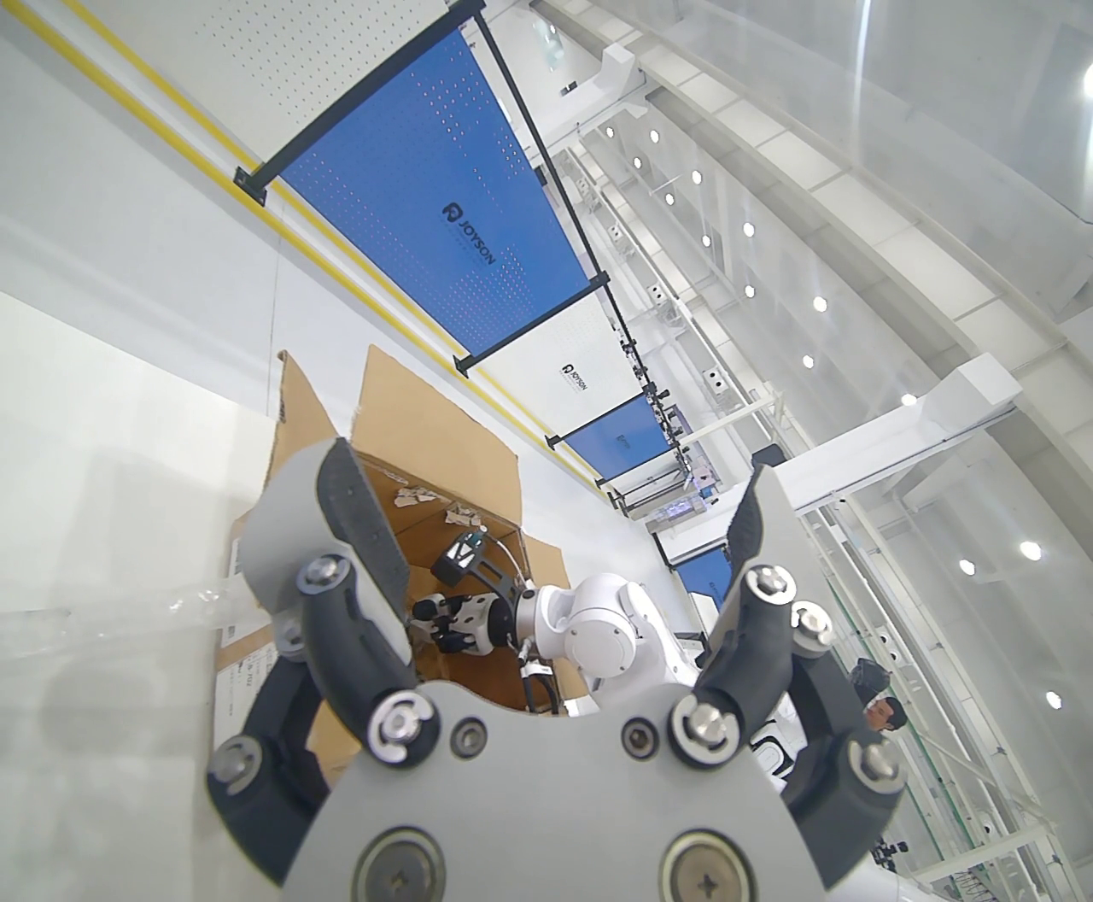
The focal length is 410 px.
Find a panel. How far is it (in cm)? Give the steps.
Pixel: (435, 213)
Opposite edges: (367, 100), (539, 315)
Apparent size = √((539 - 367)² + (315 - 100)²) = 275 px
Real size ≈ 136.9 cm
Distance = focal length × real size / apparent size = 410 × 136.9 / 275 = 204.1 cm
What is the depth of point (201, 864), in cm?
24.9
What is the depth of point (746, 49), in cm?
778.5
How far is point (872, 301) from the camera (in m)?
7.204
